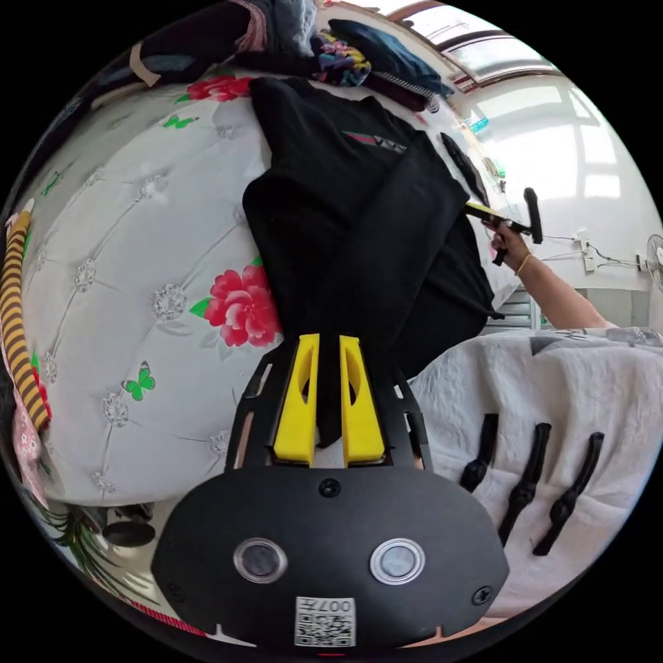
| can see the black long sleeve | true |
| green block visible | false |
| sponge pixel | sponge not visible |
